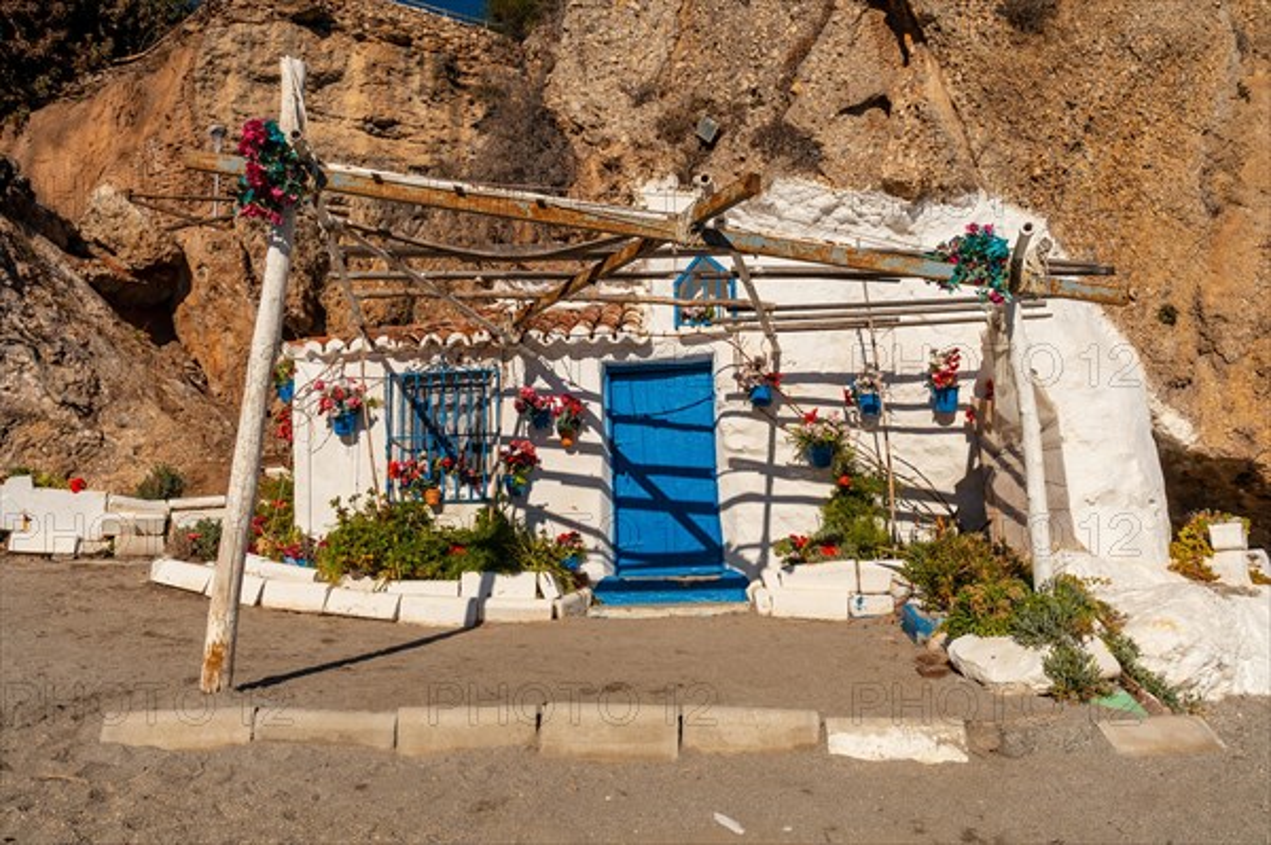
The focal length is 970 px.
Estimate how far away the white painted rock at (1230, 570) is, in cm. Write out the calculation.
Edges: (1208, 562), (1250, 562)
Physical size ≈ 30.6 cm
Apparent size = 1250 − 1208 = 42 px
Depth = focal length × physical size / apparent size = 970 × 30.6 / 42 = 706.7 cm
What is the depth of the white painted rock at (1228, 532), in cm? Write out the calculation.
Edges: (1208, 534), (1247, 534)
Physical size ≈ 29.5 cm
Apparent size = 1247 − 1208 = 39 px
Depth = focal length × physical size / apparent size = 970 × 29.5 / 39 = 733.7 cm
